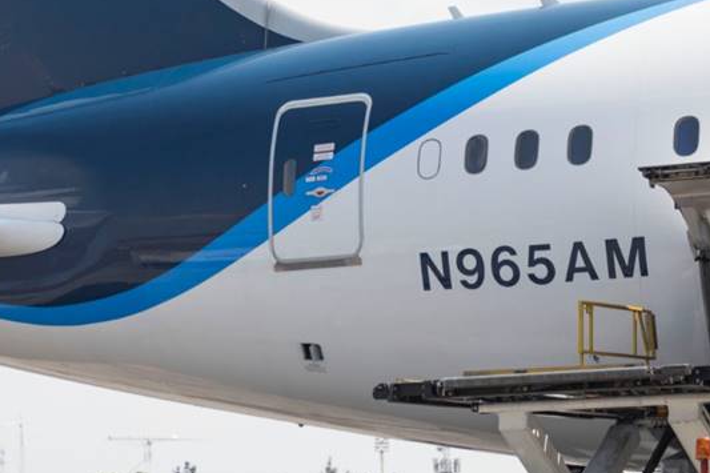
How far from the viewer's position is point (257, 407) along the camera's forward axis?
19.5 m

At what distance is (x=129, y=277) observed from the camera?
61.2 feet

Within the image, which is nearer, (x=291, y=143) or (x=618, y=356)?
(x=618, y=356)

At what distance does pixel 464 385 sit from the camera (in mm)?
14288

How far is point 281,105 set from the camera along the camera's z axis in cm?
1836

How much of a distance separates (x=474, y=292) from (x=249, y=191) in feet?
8.06

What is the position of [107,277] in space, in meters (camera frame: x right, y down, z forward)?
(-2.40, 0.40, 18.77)

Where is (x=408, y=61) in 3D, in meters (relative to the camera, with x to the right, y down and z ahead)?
(0.50, -1.62, 18.03)

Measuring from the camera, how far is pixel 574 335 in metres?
16.7

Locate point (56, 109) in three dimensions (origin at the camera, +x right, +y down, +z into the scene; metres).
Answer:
(-3.07, -1.30, 19.99)

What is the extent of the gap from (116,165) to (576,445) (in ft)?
17.2

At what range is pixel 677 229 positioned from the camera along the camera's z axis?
634 inches

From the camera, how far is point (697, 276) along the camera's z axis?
16.0m

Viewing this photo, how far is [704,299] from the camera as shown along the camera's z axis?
51.4ft

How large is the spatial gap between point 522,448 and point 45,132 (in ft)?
23.9

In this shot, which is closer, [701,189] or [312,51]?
[701,189]

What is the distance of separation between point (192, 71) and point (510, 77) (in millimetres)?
3885

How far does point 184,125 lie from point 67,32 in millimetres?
2748

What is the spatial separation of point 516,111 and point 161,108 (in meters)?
3.82

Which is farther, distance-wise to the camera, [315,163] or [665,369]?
[315,163]

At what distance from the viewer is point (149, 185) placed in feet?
60.9
